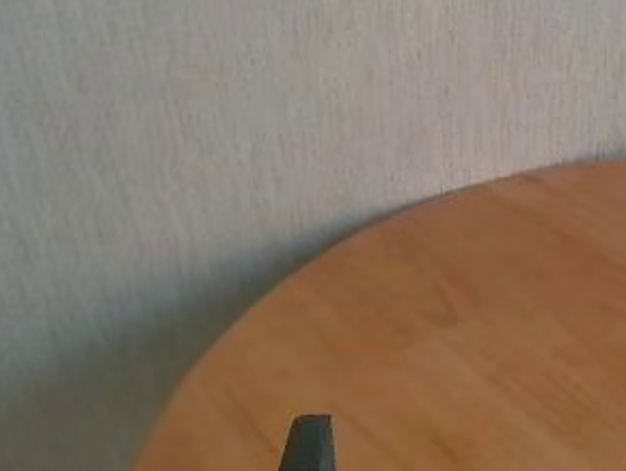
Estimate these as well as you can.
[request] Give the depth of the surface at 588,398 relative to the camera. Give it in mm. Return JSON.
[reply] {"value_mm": 401}
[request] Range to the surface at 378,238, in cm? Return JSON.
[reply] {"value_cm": 54.2}
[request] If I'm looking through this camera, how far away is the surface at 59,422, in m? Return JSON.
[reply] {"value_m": 0.585}
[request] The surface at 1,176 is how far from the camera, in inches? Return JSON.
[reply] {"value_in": 19.3}
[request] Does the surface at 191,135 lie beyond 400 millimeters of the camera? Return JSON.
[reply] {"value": true}
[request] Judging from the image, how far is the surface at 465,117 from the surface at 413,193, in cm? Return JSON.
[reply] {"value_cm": 6.2}
